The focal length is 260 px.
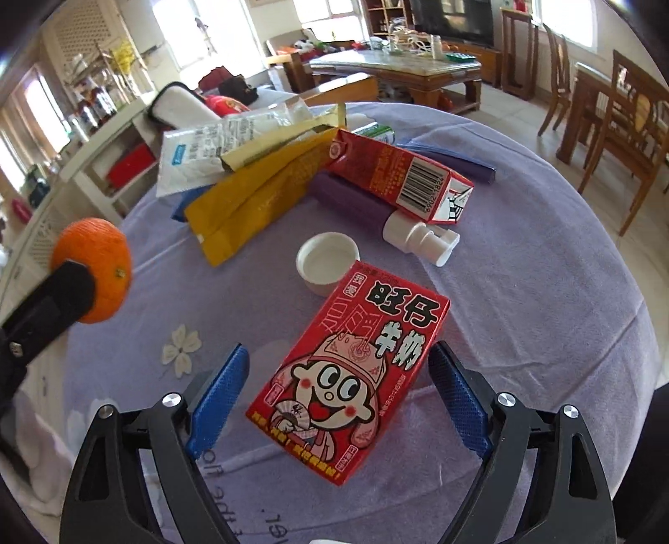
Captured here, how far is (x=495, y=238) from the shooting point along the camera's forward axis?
5.79 inches

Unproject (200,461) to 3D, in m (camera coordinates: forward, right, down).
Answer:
(0.106, -0.077, 0.103)

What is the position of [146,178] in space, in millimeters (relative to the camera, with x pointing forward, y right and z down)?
(1036, -1021, -553)

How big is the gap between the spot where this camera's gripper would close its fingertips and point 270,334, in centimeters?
4.1

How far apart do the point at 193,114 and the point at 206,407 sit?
96.9cm

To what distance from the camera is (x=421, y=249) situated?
138mm

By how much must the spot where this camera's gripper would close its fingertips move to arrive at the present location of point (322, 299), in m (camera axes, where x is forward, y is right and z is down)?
(0.019, -0.009, -0.026)

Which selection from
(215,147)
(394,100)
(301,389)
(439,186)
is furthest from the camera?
(394,100)

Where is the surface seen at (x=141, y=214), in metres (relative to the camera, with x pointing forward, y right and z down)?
(0.259, -0.254, -0.087)

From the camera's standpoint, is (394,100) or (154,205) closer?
(154,205)

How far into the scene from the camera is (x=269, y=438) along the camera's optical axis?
110mm

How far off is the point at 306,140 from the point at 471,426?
195 millimetres

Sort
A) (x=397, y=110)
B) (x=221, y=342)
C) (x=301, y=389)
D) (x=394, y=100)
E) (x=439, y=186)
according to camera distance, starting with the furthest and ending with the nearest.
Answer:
(x=394, y=100), (x=397, y=110), (x=221, y=342), (x=439, y=186), (x=301, y=389)

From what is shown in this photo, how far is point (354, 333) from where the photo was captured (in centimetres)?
10.4

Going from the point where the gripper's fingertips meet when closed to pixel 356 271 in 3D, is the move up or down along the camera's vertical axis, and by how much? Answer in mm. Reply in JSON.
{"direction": "up", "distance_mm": 41}

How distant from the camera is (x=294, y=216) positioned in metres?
0.193

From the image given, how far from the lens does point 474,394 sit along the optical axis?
0.237ft

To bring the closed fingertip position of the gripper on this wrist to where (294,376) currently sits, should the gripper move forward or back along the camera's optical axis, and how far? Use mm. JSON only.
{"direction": "back", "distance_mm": 31}

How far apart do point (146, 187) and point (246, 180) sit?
1.401 m

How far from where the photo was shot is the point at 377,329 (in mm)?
103

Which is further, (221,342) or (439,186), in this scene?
(221,342)

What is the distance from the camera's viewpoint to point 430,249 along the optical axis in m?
0.134

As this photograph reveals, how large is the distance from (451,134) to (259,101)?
6.165ft

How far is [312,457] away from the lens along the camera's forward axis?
0.266ft

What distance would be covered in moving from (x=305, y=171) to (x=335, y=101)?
0.894 meters

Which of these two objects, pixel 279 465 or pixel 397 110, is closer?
pixel 279 465

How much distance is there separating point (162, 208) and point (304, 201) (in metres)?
0.190
